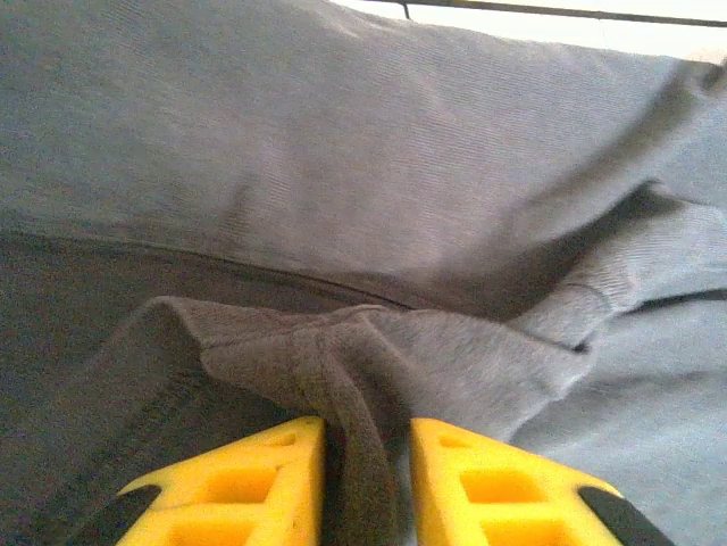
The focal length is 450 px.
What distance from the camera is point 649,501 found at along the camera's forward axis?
166 millimetres

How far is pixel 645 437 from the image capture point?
171 mm

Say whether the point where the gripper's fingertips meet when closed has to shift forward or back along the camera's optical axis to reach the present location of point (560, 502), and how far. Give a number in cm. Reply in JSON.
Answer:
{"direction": "back", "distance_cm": 3.3}

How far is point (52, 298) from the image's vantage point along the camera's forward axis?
0.332 ft

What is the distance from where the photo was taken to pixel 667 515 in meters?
0.169

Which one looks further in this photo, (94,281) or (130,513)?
(94,281)

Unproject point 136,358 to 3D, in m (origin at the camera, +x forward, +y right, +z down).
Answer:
(0.101, -0.051, 0.019)

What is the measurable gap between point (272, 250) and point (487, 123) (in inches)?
3.23

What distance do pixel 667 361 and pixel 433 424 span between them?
14.6 centimetres

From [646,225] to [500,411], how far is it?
8.5 cm

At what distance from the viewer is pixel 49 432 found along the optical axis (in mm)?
94

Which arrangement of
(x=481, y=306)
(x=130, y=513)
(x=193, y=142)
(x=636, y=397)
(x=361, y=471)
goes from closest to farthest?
(x=130, y=513)
(x=361, y=471)
(x=193, y=142)
(x=481, y=306)
(x=636, y=397)

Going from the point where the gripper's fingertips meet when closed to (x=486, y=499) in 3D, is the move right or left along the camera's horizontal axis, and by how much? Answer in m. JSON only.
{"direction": "right", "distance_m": 0.019}

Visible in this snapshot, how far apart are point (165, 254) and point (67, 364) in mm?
33

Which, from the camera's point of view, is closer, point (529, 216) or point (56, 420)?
point (56, 420)

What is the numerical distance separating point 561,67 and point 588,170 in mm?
41

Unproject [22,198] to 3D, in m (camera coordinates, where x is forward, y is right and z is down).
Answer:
(0.102, -0.078, -0.018)

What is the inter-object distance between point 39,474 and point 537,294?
140 millimetres

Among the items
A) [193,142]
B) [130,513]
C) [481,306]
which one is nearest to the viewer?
[130,513]

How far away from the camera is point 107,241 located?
0.347 ft

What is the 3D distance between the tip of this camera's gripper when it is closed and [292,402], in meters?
0.018

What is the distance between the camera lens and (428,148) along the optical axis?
0.437 ft

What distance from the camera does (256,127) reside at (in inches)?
4.54

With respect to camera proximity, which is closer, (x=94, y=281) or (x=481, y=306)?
(x=94, y=281)

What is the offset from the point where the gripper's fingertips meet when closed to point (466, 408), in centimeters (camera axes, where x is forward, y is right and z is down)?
(1.6, 2.4, -0.2)

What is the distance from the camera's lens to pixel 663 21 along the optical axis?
0.213 m

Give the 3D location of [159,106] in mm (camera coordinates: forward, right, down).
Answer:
(109, -50, -42)
